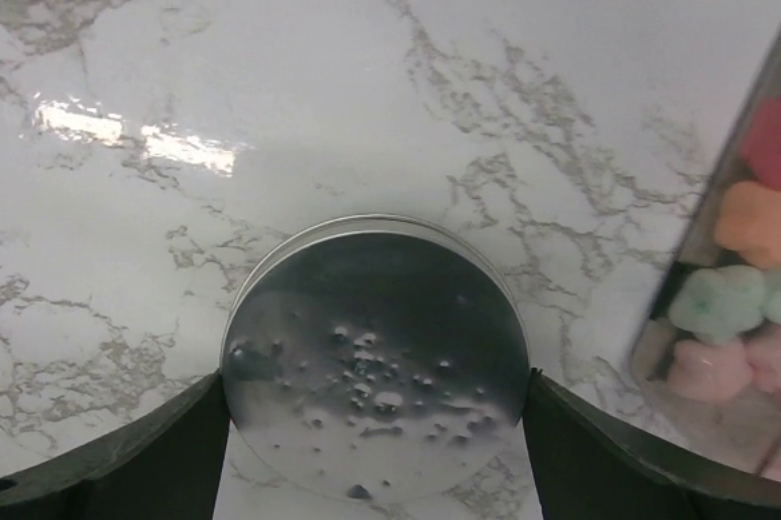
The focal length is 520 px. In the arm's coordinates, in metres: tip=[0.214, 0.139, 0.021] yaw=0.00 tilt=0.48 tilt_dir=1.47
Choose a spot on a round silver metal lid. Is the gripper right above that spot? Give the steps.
Round silver metal lid: at (380, 346)
Where the gripper would land: (377, 391)
Offset right in the picture ≈ 0.000 m
Offset up in the picture ≈ 0.018 m
Picture right, in the arm's axes = (cos(yaw), sin(yaw)) = (cos(0.00), sin(0.00)) = (1.000, 0.000)
Picture up, in the arm's axes = (-sin(yaw), cos(yaw)) = (0.000, 1.000)
Move = offset right × picture right + offset up × picture up = 0.000 × (1.000, 0.000) + 0.018 × (0.000, 1.000) = (0.000, 0.018) m
New position = tip + move = (0.214, 0.139) + (0.000, 0.018) = (0.214, 0.157) m
Distance to move = √(0.000² + 0.018²) = 0.018 m
Lined up (within 0.02 m)? 0.018 < 0.02, so yes
